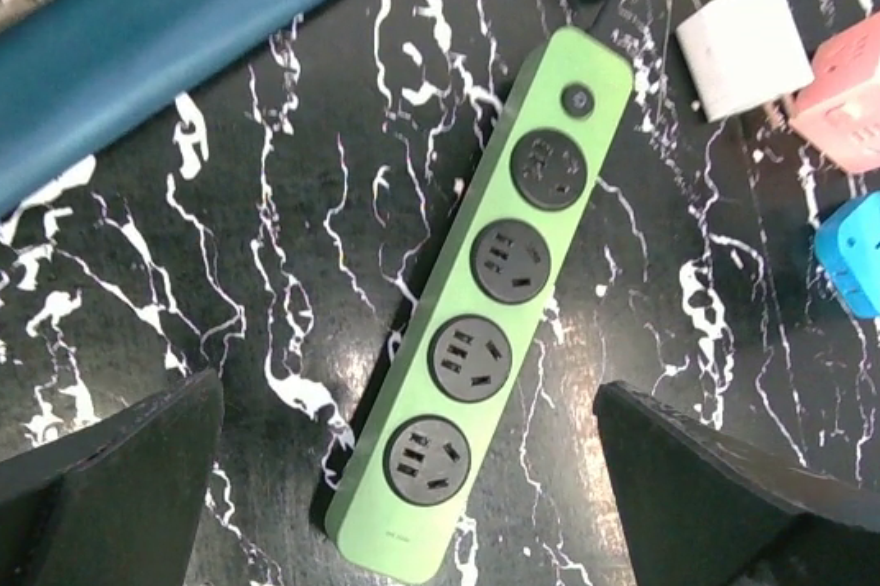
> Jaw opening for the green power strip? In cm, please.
5.0 centimetres
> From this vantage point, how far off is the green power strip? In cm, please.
26.8 centimetres
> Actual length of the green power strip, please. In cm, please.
24.8 centimetres
